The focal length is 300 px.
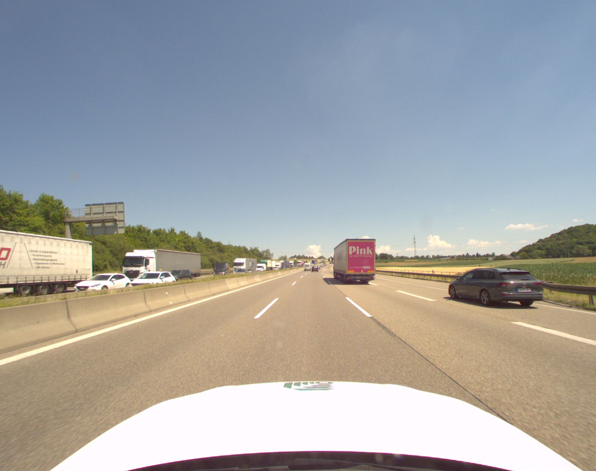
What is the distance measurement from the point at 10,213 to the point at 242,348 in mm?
56688

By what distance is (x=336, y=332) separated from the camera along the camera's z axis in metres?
6.97

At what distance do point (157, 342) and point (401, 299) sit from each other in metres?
11.1

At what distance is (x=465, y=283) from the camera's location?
1316 centimetres

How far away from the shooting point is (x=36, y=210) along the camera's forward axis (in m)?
48.2

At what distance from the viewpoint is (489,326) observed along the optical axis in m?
7.37

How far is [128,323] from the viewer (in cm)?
885

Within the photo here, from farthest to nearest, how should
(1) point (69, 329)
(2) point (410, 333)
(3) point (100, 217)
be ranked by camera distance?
(3) point (100, 217) > (1) point (69, 329) > (2) point (410, 333)

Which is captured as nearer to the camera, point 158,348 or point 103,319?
point 158,348

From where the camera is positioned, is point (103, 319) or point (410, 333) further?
point (103, 319)

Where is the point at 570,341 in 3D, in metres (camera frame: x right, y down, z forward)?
(5.49, 2.11, 5.80)

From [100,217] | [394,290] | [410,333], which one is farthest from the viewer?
[100,217]

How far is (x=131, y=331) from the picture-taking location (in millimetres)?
7568

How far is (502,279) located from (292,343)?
8.86 meters

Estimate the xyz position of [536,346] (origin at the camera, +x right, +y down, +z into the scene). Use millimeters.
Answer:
(4546, 2078, 5508)

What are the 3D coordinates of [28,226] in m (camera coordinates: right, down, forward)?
(-38.66, -1.16, 44.97)

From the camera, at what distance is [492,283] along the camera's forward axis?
1114 cm

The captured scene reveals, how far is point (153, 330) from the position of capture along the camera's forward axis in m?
7.72

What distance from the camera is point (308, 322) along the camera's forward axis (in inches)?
330

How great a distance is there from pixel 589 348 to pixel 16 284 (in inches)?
1050

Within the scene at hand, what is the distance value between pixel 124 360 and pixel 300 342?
3155 millimetres

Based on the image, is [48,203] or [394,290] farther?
[48,203]

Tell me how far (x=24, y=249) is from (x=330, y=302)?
20.0 meters
